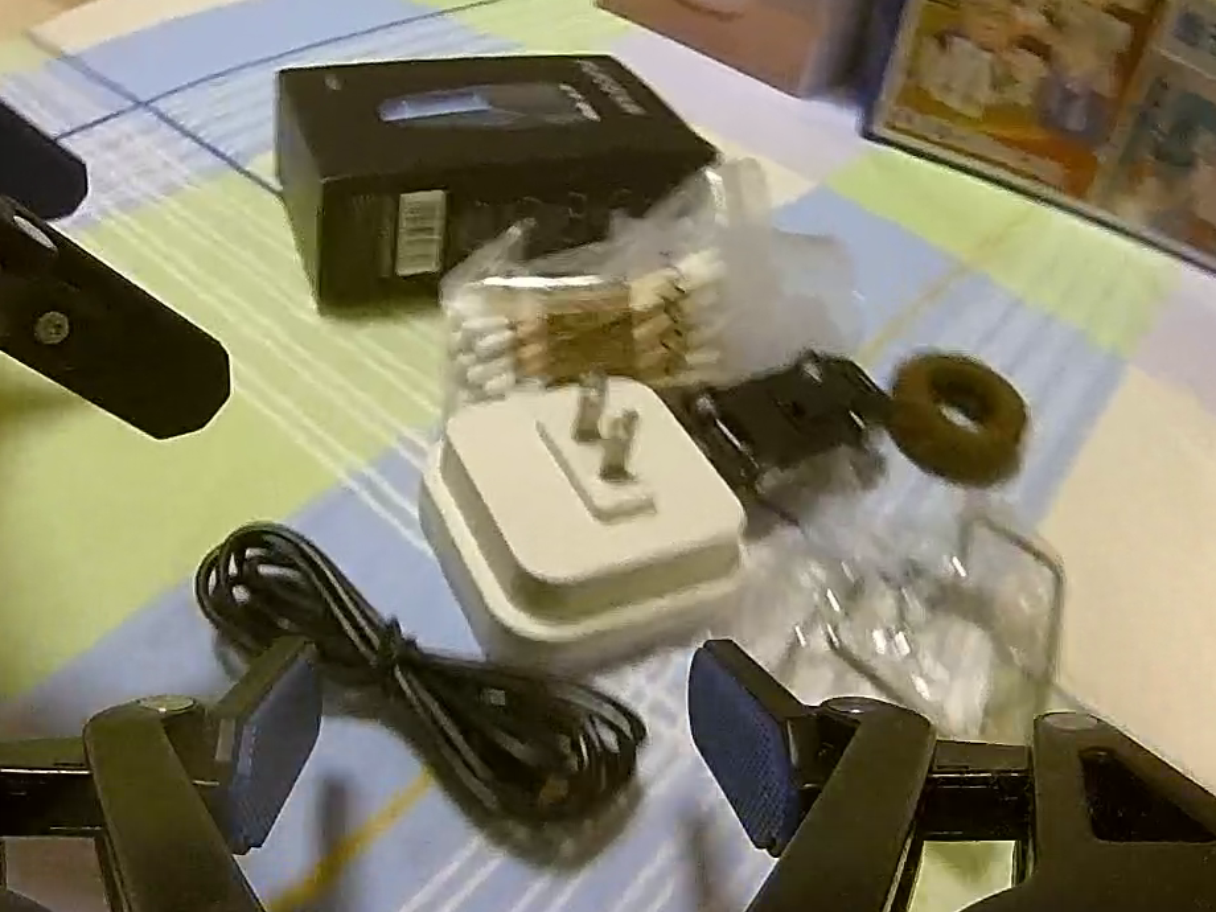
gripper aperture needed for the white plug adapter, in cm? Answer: 6.6 cm, roughly.
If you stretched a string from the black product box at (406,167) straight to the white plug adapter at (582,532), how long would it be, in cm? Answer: About 12.5 cm, straight-line.
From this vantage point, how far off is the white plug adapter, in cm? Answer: I'd say 20.1 cm.
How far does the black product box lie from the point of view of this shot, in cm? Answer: It's about 27.1 cm away.
